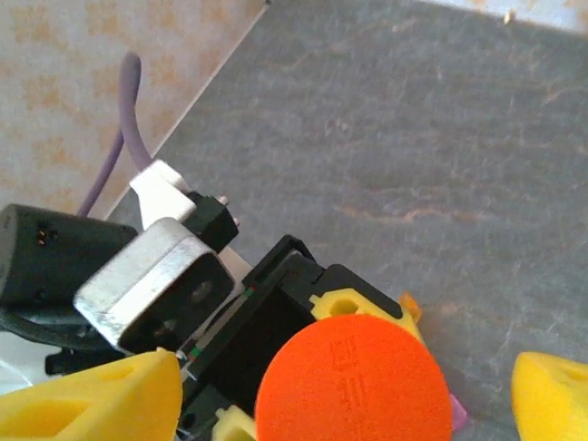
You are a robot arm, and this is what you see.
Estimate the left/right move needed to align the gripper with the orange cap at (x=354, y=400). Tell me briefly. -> Something like 0.2 centimeters right.
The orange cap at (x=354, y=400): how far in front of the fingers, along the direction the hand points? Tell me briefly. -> 0.7 centimeters forward.
